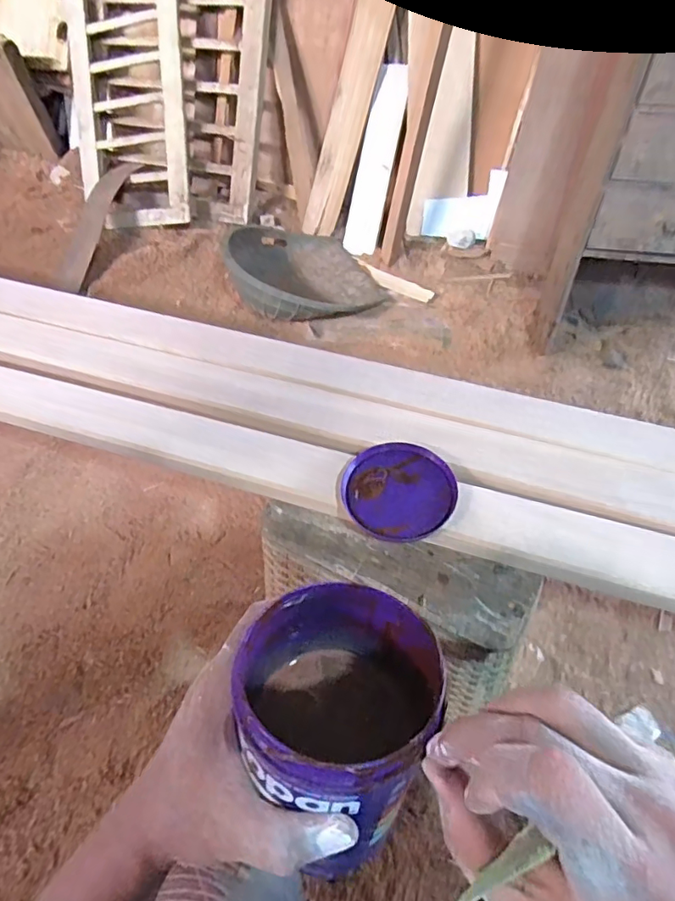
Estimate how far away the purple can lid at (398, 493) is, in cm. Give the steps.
Edges: (338, 490), (458, 490)
Physical span ≈ 11.7 cm
Span in pixels = 458 - 338 = 120 px
Focal length ≈ 520 px
Depth = focal length × physical span / span in pixels = 520 × 11.7 / 120 = 50.7 cm
